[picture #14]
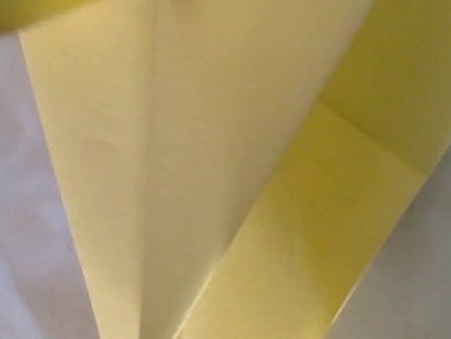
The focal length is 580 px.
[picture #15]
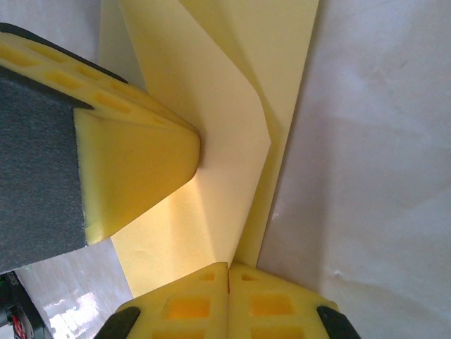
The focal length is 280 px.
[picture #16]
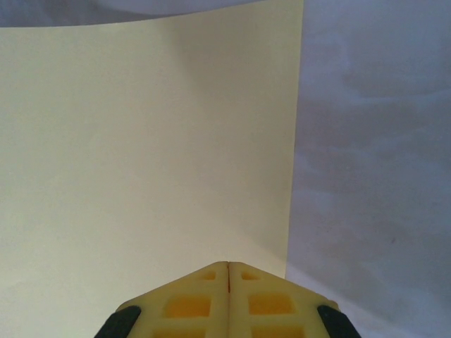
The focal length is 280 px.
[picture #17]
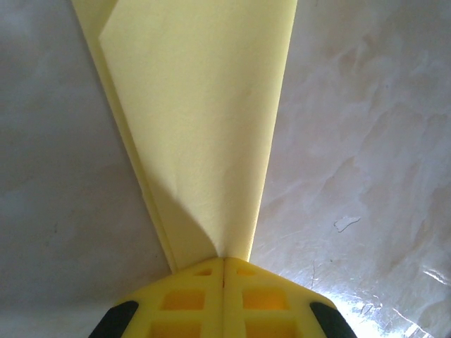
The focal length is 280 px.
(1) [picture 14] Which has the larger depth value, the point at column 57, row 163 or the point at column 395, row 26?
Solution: point at column 57, row 163
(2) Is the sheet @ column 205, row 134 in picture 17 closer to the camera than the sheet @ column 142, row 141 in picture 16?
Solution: yep
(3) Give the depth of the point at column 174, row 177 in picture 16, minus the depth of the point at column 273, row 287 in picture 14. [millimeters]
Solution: 26
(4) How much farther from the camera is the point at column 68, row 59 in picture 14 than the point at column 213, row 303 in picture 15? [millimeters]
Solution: 46
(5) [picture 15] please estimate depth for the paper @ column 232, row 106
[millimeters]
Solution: 80
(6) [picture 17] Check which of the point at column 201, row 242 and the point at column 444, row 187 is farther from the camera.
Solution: point at column 444, row 187
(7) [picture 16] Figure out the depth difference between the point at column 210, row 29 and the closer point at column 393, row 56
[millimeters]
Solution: 26
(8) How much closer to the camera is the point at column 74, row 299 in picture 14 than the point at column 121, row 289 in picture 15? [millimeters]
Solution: 33
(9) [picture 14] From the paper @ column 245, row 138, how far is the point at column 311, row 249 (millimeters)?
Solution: 20
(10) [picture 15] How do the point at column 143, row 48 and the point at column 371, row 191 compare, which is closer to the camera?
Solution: point at column 371, row 191
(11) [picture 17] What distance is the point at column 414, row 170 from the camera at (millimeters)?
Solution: 138
